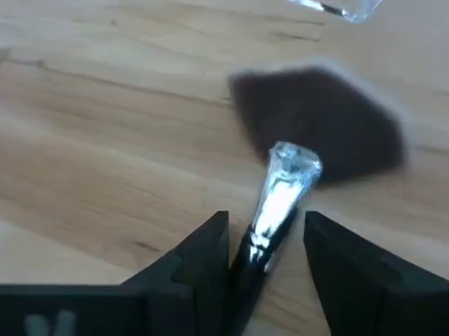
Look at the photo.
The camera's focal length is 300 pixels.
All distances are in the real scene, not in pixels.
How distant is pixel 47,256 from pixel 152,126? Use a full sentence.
Between pixel 152,126 and pixel 47,256, the distance is 6.6 centimetres.
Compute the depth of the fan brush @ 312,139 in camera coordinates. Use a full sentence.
The distance from the camera to the fan brush @ 312,139 is 11.7 centimetres.
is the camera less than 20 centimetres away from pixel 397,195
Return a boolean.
True
